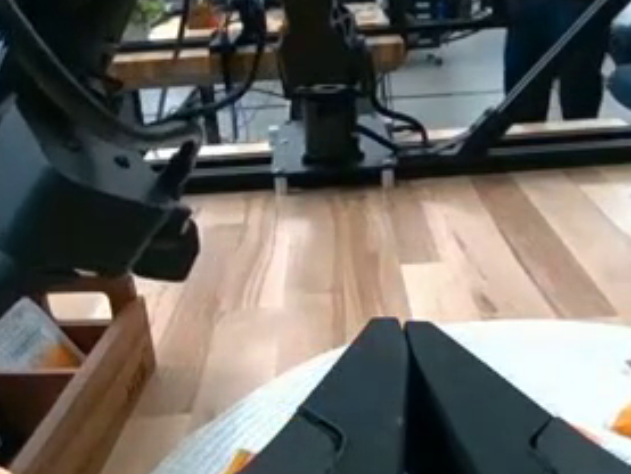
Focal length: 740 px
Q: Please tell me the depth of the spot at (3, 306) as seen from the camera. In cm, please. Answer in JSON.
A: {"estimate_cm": 28.7}
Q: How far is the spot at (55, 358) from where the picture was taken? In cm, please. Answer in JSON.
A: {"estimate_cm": 42.6}
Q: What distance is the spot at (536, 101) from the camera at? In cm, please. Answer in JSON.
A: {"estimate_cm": 75.3}
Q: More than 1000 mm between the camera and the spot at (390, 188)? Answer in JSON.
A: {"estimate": false}
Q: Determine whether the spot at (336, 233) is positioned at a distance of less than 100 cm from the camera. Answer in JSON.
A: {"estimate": true}
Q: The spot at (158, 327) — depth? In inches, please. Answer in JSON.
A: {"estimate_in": 20.5}
